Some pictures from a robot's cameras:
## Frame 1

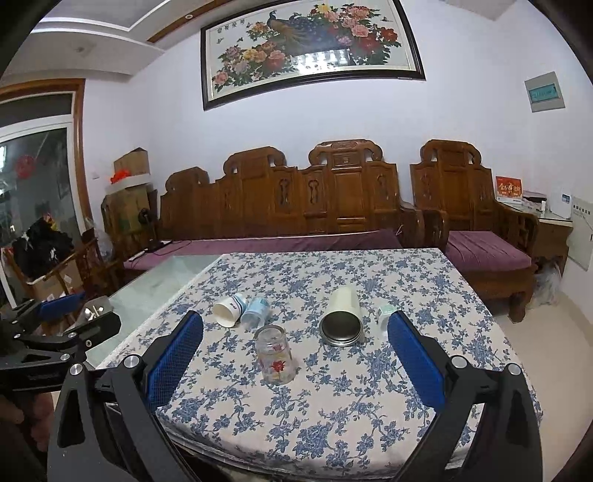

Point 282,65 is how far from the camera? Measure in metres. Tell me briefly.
I'd estimate 1.35 metres.
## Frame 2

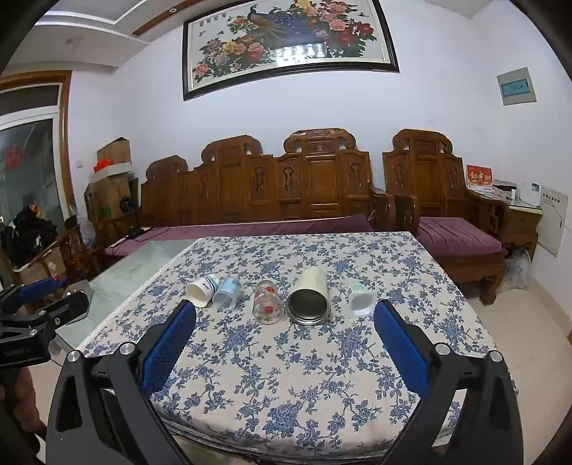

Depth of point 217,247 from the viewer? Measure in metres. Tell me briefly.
Around 0.90 metres.
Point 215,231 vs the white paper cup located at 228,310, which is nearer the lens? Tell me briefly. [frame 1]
The white paper cup located at 228,310, I think.
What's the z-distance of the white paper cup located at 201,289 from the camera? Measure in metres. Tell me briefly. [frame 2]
Roughly 0.51 metres from the viewpoint.
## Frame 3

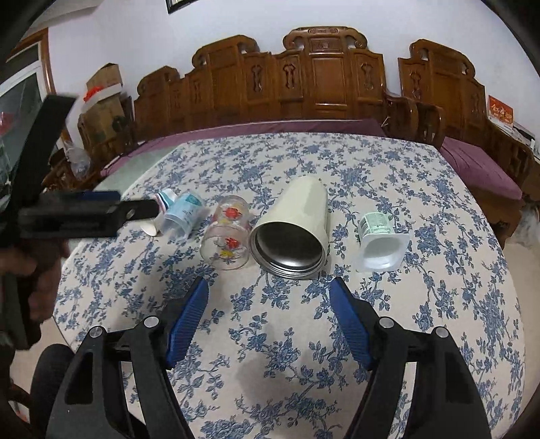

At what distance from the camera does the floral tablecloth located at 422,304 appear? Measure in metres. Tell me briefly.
It's roughly 0.19 metres from the lens.
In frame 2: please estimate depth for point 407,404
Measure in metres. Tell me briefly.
The camera is 0.23 metres from point 407,404.
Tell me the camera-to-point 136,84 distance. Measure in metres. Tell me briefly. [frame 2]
About 1.52 metres from the camera.
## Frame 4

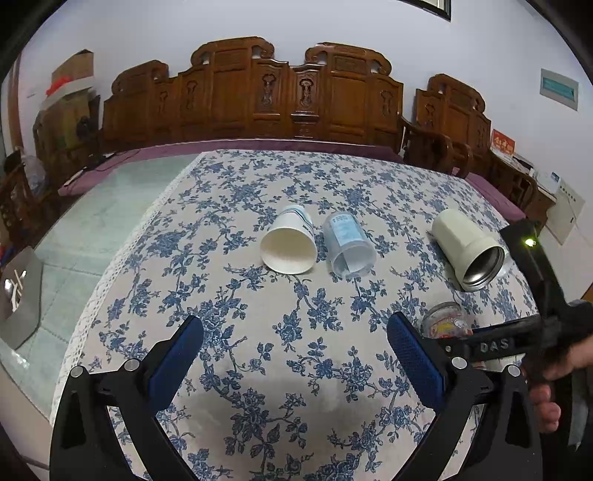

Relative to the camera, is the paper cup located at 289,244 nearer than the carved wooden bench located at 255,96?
yep
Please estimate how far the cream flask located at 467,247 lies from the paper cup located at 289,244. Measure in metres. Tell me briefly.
Around 0.26 metres, point to point.
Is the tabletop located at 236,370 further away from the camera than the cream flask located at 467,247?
nope
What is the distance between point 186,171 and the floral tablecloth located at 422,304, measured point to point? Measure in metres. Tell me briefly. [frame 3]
~0.62 metres
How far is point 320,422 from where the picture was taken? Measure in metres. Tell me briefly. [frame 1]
That's 0.28 metres.
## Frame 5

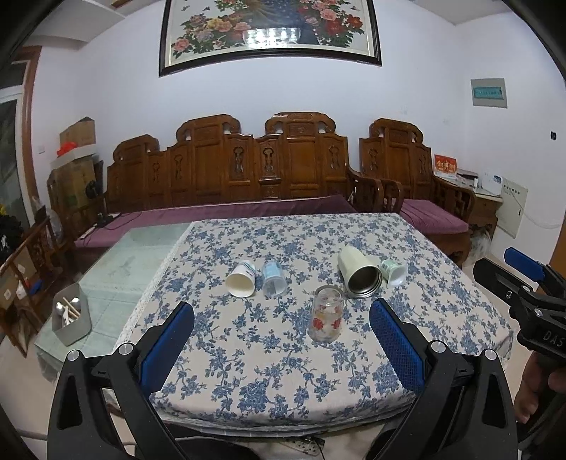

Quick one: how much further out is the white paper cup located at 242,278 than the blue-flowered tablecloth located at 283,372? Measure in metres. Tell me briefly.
The white paper cup located at 242,278 is farther by 0.16 metres.
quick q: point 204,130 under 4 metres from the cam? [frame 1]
yep
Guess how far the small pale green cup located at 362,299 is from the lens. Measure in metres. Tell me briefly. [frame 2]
It's about 0.43 metres away.
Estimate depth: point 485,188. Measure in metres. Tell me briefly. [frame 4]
0.97 metres or so.
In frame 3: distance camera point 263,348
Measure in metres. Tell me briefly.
About 0.20 metres.
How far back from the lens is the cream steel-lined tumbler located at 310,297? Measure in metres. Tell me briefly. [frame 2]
The cream steel-lined tumbler located at 310,297 sits about 0.47 metres away.
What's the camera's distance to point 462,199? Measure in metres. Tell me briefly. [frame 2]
The depth is 1.25 metres.
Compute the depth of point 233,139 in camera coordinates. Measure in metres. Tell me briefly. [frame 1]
About 1.65 metres from the camera.
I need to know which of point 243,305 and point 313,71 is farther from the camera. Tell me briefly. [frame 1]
Probably point 313,71.
